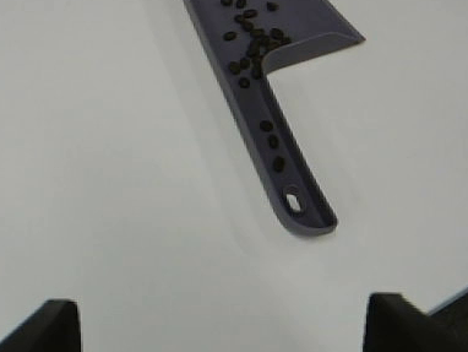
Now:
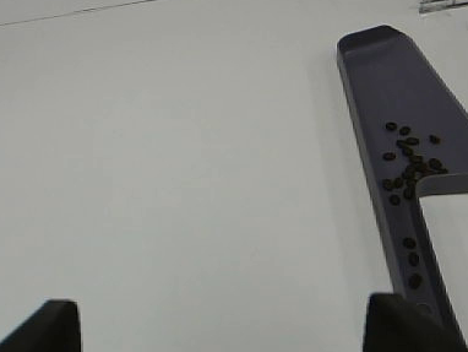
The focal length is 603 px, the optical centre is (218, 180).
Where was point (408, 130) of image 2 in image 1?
[244, 2]
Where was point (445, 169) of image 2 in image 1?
[288, 38]
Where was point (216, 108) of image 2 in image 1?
[32, 18]
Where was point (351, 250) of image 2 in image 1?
[210, 147]
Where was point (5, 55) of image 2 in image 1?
out of view
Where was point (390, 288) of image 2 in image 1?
[255, 177]
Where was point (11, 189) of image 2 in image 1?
out of view
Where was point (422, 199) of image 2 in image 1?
[269, 75]
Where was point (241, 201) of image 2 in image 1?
[86, 121]
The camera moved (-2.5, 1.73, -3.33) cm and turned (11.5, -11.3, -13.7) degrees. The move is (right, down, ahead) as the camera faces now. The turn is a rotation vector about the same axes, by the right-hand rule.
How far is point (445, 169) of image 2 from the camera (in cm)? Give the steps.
In image 1: (288, 38)
Lens distortion: small
With the camera's turn undone = (288, 38) rotated by (-11.5, 11.3, 13.7) degrees = (428, 192)
Shift in y = 192 − 169 = 23 px
Pixels from centre = 192 − 180 = 12 px
Depth = (focal length × move down − pixels from centre × move ahead) ÷ shift = (603 × 1.73 − 12 × (-3.33)) ÷ 23 = (1043.19 − (-39.96)) ÷ 23 = 1083.15 ÷ 23 = 47.1 cm
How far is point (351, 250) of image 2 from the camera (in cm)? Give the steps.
In image 1: (210, 147)
Lens distortion: small
With the camera's turn undone = (210, 147) rotated by (-11.5, 11.3, 13.7) degrees = (324, 282)
Shift in y = 282 − 250 = 32 px
Pixels from centre = 282 − 180 = 102 px
Depth = (focal length × move down − pixels from centre × move ahead) ÷ shift = (603 × 1.73 − 102 × (-3.33)) ÷ 32 = (1043.19 − (-339.66)) ÷ 32 = 1382.85 ÷ 32 = 43.2 cm
